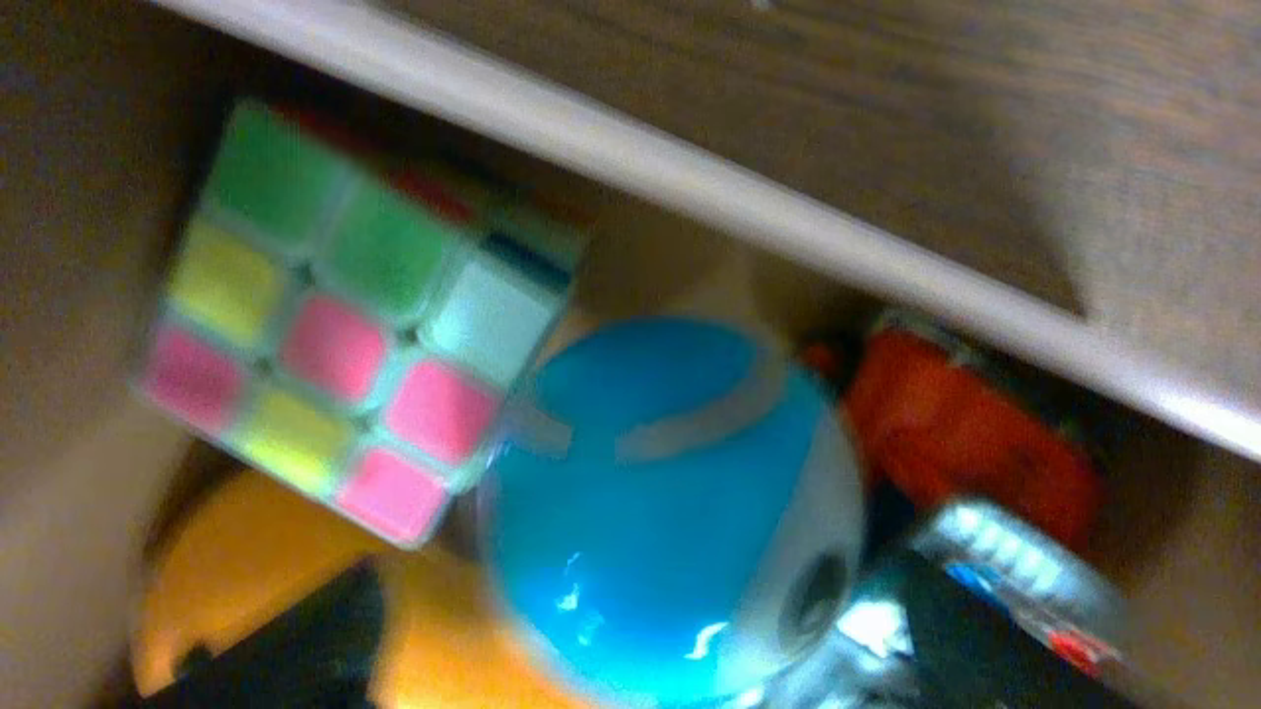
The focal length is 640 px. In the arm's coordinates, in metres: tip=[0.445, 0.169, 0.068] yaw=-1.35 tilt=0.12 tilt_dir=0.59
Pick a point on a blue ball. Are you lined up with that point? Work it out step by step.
Blue ball: at (672, 493)
Going straight down, the gripper lands at: (623, 586)
Gap right in the image ≈ 0.007 m
Gap up in the image ≈ 0.016 m
Image right, in the arm's axes = (cos(yaw), sin(yaw)) = (cos(-1.35), sin(-1.35)) = (0.219, -0.976)
Image up, in the arm's axes = (-sin(yaw), cos(yaw)) = (0.976, 0.219)
Move = gap right · image right + gap up · image up = 0.007 · (0.219, -0.976) + 0.016 · (0.976, 0.219) = (0.017, -0.003) m
Goal = tip + move = (0.445, 0.169) + (0.017, -0.003) = (0.462, 0.166) m
Length of the move = √(0.017² + (-0.003)²) = 0.017 m
Lined up (within 0.02 m)? 0.017 < 0.02, so yes
